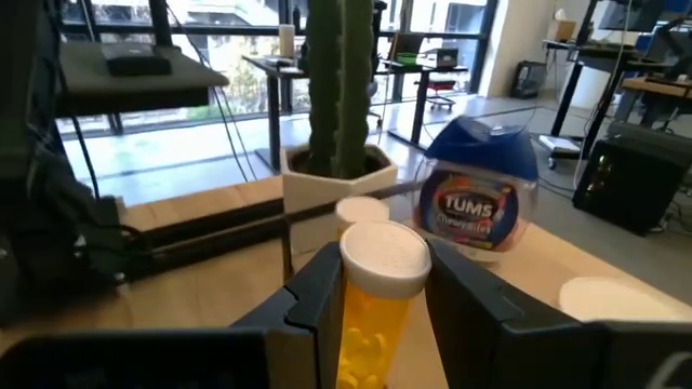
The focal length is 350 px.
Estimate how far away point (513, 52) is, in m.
4.812
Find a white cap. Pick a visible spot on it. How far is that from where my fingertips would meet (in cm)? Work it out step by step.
Where the fingertips would meet: pixel (387, 254), depth ≈ 10.9 cm
White cap: pixel (385, 253), depth ≈ 9.3 cm
Forward = object depth - fingertip depth = 9.3 - 10.9 = -1.6 cm
Right of the fingertips ≈ -0.2 cm
Down from the fingertips ≈ -0.3 cm
Distance = √(forward² + right² + down²) = √((-1.6)² + (-0.2)² + (-0.3)²) = 1.6 cm
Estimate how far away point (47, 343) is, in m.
0.035
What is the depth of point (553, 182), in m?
2.776
